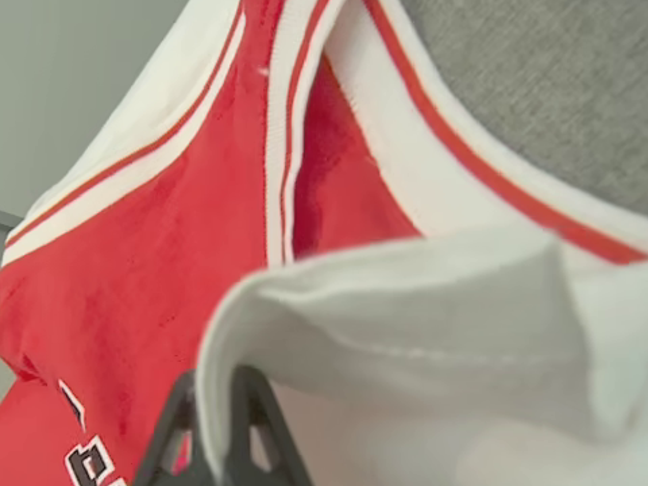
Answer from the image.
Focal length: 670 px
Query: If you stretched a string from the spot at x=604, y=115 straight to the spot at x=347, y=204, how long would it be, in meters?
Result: Roughly 0.058 meters in a straight line.
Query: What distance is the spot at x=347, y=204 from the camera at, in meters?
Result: Close to 0.169 meters.
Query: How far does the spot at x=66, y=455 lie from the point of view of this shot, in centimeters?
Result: Approximately 24.2 centimeters.
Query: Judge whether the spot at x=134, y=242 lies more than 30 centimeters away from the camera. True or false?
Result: False.
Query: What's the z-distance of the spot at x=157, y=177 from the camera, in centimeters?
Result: Close to 22.2 centimeters.
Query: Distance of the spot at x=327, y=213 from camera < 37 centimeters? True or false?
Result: True.
